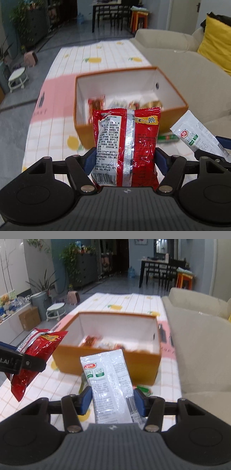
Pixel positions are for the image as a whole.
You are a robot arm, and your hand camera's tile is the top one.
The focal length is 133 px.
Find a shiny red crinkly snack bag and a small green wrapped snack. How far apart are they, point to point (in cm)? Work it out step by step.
Shiny red crinkly snack bag: pixel (126, 147), depth ≈ 12.8 cm
Small green wrapped snack: pixel (167, 138), depth ≈ 36.1 cm
Difference across the image ≈ 11.8 cm
Depth difference = 36.1 - 12.8 = 23.3 cm
Total distance = sqrt(difference across the image^2 + depth difference^2) = sqrt(11.8^2 + 23.3^2) = 26.1 cm
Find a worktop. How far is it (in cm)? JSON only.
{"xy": [109, 59], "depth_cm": 69.8}
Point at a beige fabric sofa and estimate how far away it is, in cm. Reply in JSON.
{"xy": [197, 74], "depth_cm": 64.7}
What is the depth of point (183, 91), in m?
0.55
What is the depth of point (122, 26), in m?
2.75
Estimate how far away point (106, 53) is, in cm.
74.8
